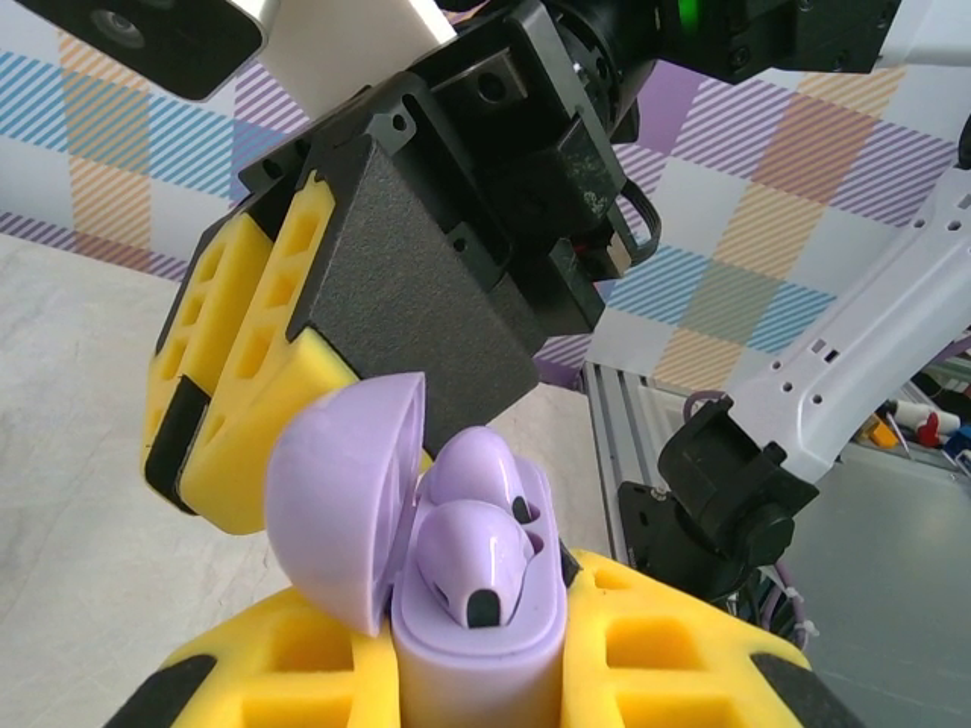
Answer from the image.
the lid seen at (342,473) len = 2.8 centimetres
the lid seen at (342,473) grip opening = 1.8 centimetres
